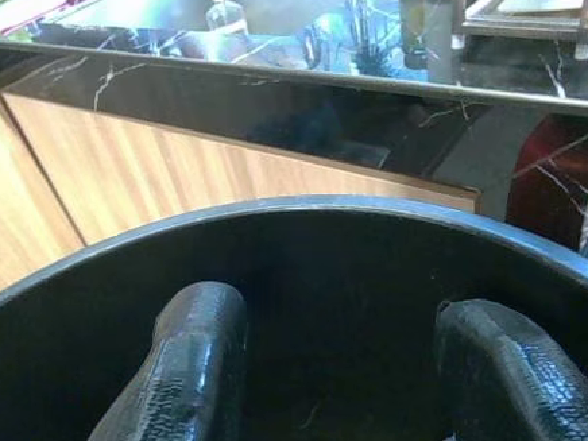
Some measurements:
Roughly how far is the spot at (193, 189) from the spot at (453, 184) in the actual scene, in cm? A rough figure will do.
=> 45 cm
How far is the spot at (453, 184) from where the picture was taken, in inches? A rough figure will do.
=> 19 in
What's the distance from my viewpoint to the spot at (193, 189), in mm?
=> 826 mm
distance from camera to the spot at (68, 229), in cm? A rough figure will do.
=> 130 cm
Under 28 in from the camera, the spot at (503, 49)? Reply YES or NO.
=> YES
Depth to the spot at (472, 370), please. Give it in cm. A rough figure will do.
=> 8 cm
